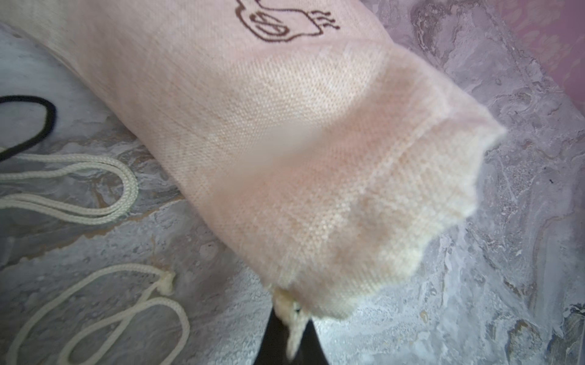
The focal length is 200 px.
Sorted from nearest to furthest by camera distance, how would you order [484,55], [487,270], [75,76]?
[75,76] < [487,270] < [484,55]

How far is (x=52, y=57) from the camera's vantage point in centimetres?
13.1

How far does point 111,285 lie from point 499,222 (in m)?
0.339

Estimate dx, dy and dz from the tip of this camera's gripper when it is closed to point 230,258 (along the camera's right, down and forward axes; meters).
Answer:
(-0.039, -0.003, 0.037)

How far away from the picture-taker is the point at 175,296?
118 mm

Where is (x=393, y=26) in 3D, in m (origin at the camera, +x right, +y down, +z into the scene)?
(0.128, -0.177, 0.253)

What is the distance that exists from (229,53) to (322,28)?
0.054 m

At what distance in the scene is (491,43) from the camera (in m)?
0.322

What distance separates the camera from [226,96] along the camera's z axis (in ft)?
0.256

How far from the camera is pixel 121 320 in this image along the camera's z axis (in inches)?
4.27

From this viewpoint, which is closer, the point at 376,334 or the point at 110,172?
the point at 110,172

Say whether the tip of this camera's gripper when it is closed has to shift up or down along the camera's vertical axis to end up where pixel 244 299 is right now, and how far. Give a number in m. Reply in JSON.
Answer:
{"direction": "down", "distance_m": 0.020}

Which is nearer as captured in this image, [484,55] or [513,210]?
[513,210]

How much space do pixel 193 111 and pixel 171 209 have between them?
0.240ft

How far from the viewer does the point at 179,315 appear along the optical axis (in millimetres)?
114

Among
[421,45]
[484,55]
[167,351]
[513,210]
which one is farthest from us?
[484,55]

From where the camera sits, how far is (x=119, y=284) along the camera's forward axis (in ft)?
0.369

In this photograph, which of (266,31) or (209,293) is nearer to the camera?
(266,31)

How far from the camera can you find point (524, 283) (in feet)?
0.674

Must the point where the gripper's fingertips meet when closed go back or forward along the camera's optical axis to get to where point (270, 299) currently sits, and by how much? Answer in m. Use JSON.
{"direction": "forward", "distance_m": 0.037}

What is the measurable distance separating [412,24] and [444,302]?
302 millimetres

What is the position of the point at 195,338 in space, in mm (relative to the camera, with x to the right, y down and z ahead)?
(-54, 85, 116)

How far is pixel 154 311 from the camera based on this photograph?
113 mm

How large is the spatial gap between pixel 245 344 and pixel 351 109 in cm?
13.5

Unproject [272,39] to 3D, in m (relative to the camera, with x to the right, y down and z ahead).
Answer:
(-0.007, -0.054, 0.085)

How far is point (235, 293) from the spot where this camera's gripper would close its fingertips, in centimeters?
5.0

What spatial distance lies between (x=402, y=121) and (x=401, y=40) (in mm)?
259
